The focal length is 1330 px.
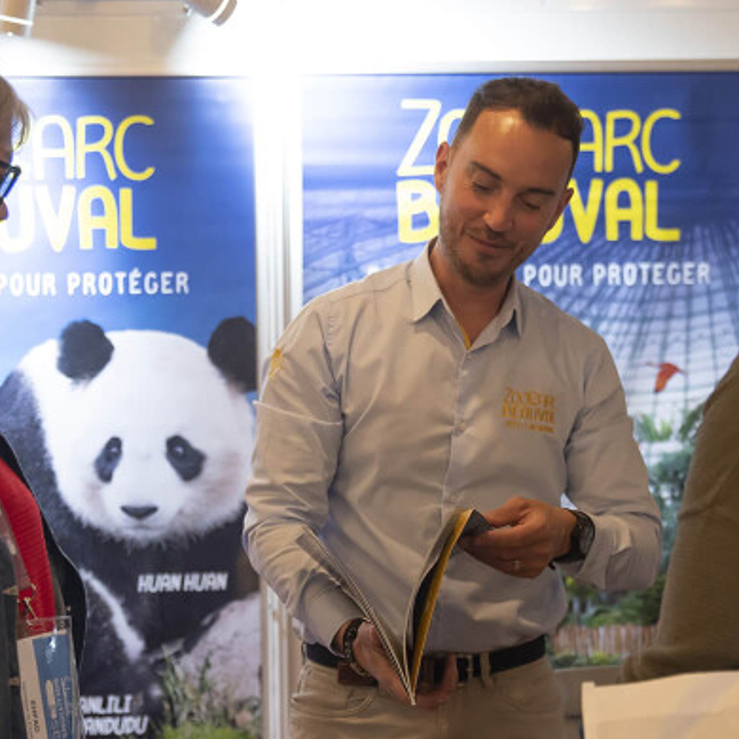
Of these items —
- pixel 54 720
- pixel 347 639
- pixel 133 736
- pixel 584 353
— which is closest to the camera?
pixel 54 720

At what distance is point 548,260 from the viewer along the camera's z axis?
12.4 feet

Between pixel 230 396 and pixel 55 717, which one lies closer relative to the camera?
pixel 55 717

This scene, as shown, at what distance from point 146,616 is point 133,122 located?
4.50 ft

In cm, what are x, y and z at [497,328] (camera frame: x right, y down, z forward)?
(24, -8, 252)

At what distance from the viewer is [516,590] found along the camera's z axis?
7.78 feet

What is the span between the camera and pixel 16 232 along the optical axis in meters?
3.68

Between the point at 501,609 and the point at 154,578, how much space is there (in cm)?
155

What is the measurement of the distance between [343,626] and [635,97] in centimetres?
216

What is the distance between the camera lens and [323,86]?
3.74 metres

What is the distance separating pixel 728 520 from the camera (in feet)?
3.95

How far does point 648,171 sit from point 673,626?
9.07 ft

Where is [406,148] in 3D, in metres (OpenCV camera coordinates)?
(0.10, -0.61, 3.76)

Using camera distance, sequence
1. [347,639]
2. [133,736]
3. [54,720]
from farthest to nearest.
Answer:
[133,736], [347,639], [54,720]

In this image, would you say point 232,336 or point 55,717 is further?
point 232,336

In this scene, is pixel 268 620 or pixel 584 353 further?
pixel 268 620

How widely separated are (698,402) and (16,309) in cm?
194

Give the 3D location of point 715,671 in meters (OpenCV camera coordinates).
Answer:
(0.31, 0.27, 1.17)

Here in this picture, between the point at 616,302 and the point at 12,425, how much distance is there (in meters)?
1.73

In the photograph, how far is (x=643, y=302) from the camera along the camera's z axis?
381 centimetres

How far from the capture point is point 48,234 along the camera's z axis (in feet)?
12.2

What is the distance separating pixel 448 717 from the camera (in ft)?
7.52

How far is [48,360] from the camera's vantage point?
3.67m
